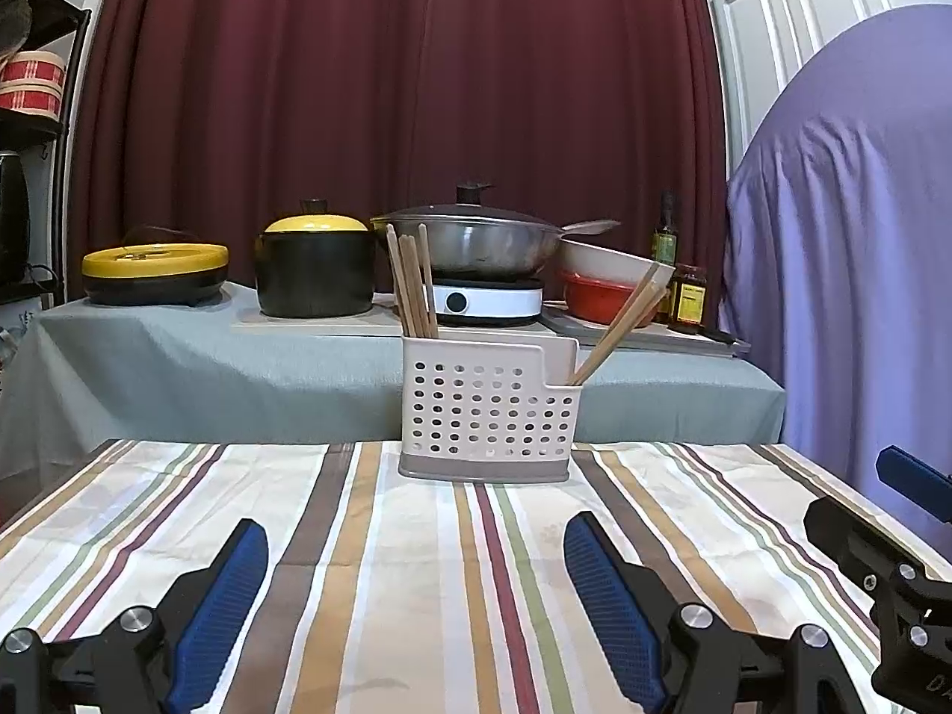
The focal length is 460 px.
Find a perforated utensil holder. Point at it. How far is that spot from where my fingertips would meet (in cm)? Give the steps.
Where the fingertips would meet: at (413, 524), depth ≈ 13.1 cm
Perforated utensil holder: at (489, 405), depth ≈ 45.0 cm
Forward = object depth − fingertip depth = 45.0 − 13.1 = 31.9 cm
Right of the fingertips ≈ 7.5 cm
Down from the fingertips ≈ -3.4 cm
Total distance = √(forward² + right² + down²) = √(31.9² + 7.5² + (-3.4)²) = 32.9 cm
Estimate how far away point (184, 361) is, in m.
0.61
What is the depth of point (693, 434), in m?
0.64
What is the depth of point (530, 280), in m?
0.70
